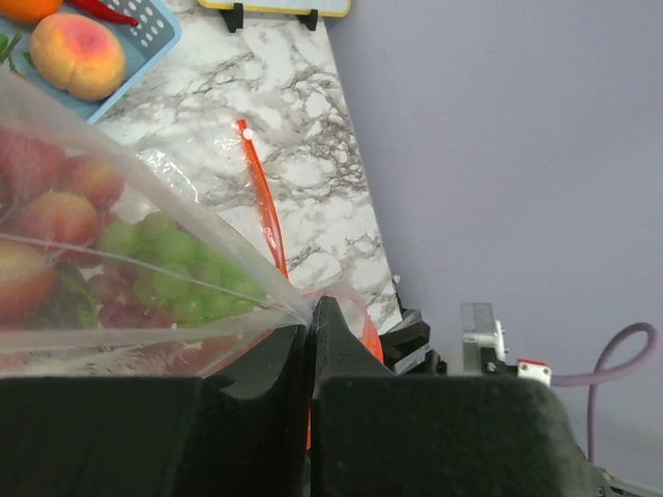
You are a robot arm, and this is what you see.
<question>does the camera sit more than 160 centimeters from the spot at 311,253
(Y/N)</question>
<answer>N</answer>
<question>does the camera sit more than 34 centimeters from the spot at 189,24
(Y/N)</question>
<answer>Y</answer>
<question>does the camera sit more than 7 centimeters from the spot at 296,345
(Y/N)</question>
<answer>Y</answer>
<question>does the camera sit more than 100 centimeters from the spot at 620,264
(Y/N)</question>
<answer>N</answer>
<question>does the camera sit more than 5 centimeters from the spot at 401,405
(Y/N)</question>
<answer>N</answer>
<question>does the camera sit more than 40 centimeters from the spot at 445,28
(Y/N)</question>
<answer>Y</answer>
